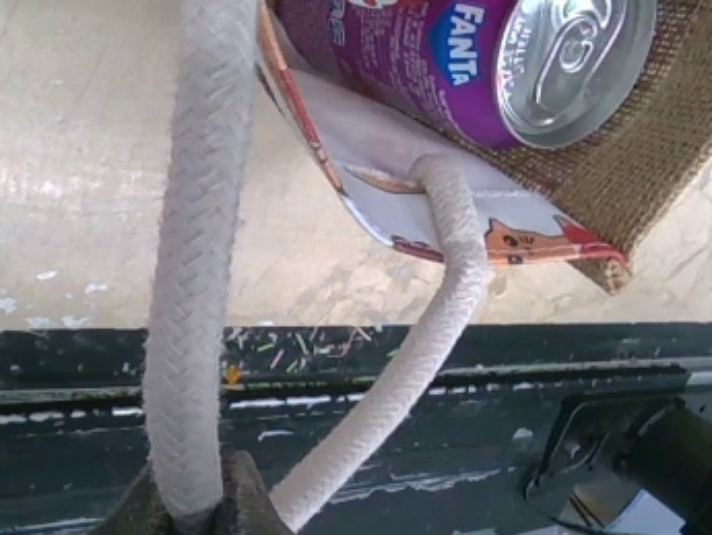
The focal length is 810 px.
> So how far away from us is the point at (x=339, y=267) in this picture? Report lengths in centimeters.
The camera is 37.0 cm from the point at (x=339, y=267).
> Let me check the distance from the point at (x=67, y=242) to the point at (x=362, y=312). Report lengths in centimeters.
Best guess: 15.4 cm.
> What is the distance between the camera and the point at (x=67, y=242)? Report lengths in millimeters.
Estimated at 288 mm.
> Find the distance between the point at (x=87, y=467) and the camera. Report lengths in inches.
Roughly 13.2 in.
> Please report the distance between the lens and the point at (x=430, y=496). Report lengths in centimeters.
48.2 cm from the camera.
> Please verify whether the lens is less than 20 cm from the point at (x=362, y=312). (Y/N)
N
